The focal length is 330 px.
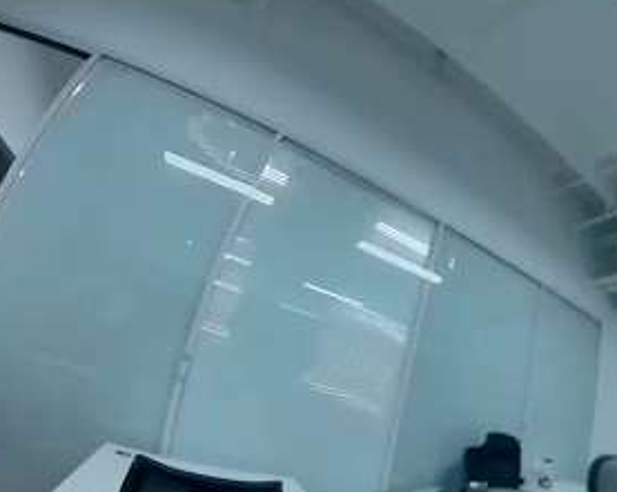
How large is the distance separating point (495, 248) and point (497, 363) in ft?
2.881

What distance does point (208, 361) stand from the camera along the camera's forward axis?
5.074ft

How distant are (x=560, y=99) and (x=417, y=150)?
1.113 meters

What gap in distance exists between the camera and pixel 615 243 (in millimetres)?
2536

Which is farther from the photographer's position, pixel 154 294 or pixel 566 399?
pixel 566 399

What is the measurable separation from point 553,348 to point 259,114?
107.74 inches

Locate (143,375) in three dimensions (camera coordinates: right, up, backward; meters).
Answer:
(-0.752, -0.518, -1.454)

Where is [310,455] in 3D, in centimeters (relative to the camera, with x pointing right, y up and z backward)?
(-5.2, -102.0, -150.7)

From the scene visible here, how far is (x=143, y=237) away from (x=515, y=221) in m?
2.506

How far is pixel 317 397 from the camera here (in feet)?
5.299

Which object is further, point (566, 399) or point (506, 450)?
point (566, 399)

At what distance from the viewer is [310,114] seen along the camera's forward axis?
6.840 ft

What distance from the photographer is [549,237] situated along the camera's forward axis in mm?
2472

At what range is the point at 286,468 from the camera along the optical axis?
57.49 inches

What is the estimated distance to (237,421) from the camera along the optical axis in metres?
1.484

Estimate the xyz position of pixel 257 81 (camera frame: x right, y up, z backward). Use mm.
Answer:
(-332, 949, -2036)

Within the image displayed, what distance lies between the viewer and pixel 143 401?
1.417 m

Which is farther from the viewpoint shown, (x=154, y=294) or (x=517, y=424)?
(x=517, y=424)

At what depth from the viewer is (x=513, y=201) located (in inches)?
95.92

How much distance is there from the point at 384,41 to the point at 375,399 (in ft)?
8.140

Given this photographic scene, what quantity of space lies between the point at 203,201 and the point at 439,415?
1.770 metres
